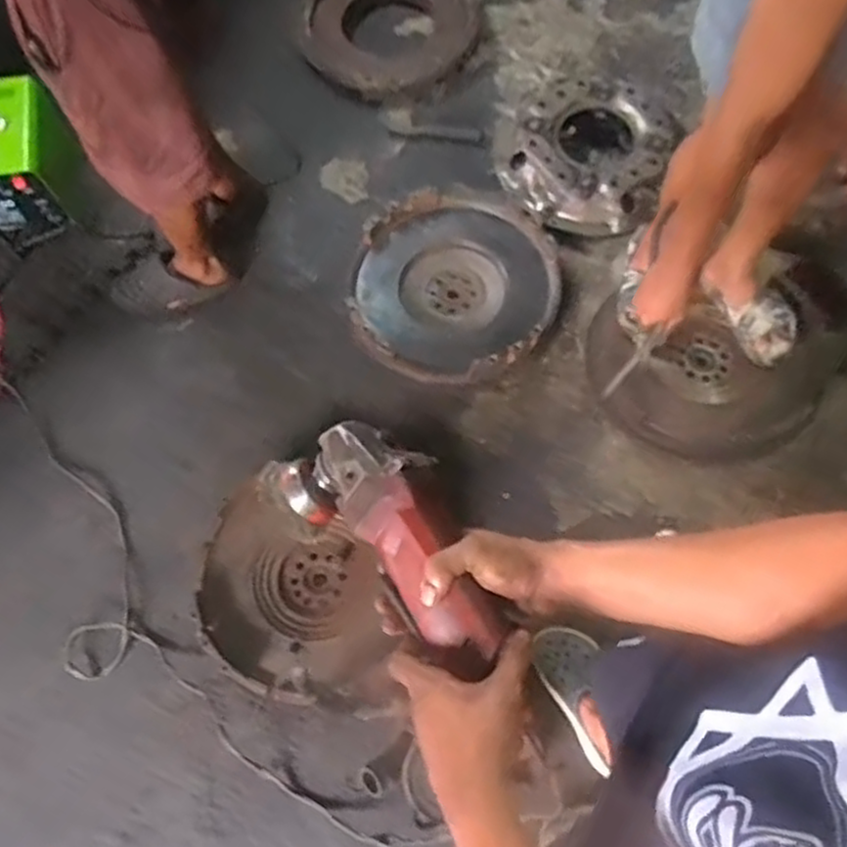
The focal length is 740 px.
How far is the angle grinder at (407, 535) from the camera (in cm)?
57.0
